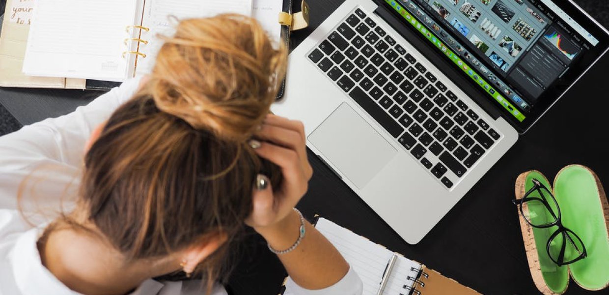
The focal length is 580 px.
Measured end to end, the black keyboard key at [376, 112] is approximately 0.092 m.
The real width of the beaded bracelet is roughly 0.053 m.
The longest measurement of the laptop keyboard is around 0.278 m.
